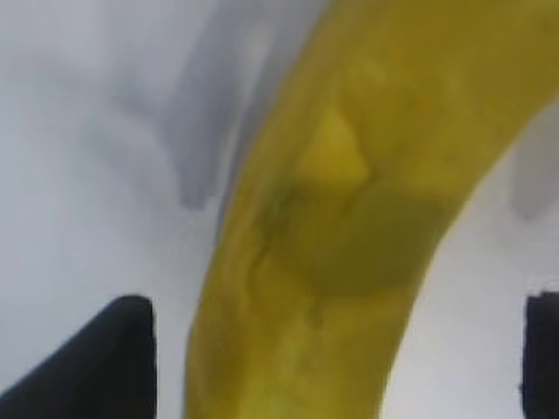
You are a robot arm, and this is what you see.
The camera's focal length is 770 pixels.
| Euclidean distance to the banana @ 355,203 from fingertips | 2.7 centimeters |
